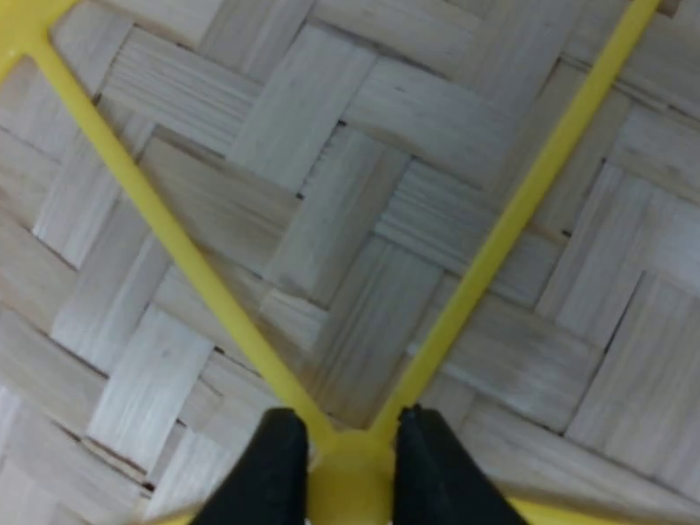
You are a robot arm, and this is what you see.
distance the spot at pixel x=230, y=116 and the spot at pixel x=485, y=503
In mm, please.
83
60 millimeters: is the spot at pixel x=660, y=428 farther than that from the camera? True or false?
True.
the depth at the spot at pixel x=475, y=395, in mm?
132
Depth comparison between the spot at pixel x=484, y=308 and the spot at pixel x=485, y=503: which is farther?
spot at pixel x=484, y=308
